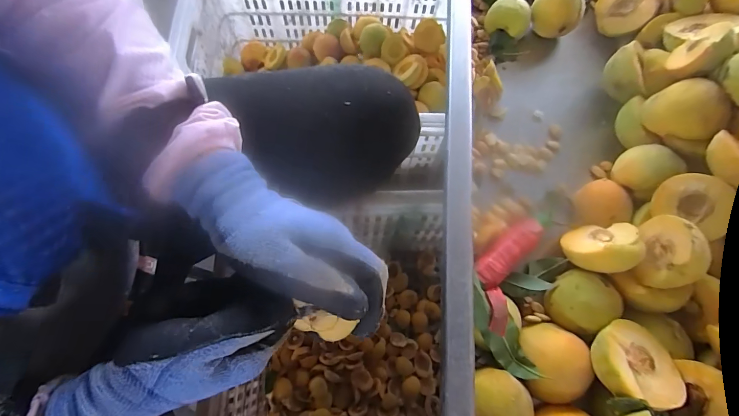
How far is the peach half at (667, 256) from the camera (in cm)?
28.8
